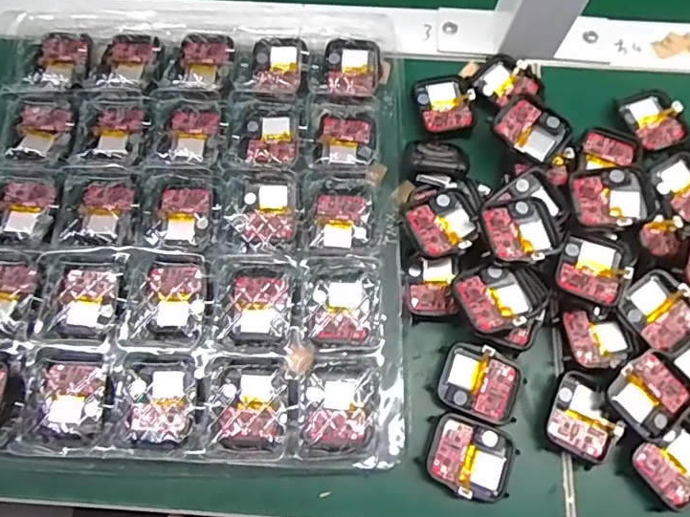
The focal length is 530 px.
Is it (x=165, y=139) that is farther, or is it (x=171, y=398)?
(x=165, y=139)

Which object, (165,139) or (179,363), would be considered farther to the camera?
(165,139)

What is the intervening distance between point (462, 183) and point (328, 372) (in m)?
0.138

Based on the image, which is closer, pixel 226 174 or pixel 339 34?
pixel 226 174

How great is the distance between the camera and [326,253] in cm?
31.5

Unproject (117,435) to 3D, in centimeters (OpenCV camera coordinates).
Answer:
(-12.2, 9.4, 27.8)

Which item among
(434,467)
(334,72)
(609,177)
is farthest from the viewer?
(334,72)

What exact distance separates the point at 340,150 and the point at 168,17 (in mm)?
153

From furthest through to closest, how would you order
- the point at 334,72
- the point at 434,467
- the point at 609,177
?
the point at 334,72 > the point at 609,177 > the point at 434,467

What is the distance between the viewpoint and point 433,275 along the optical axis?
0.322 metres

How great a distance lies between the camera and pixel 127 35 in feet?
1.162

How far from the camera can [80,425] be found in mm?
280

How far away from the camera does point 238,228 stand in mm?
315

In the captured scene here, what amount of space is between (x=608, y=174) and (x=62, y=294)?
1.056ft

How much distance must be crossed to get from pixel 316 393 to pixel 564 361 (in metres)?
0.142

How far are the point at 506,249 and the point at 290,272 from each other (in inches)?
4.78

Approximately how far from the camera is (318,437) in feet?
0.920

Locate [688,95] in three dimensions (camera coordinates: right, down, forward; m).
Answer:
(0.230, -0.110, 0.373)

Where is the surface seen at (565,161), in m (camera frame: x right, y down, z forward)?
(0.134, -0.059, 0.334)

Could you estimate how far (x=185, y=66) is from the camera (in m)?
0.354

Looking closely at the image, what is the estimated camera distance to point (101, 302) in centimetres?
29.9

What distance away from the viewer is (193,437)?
0.903 ft

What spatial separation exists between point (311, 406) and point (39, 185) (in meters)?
0.211
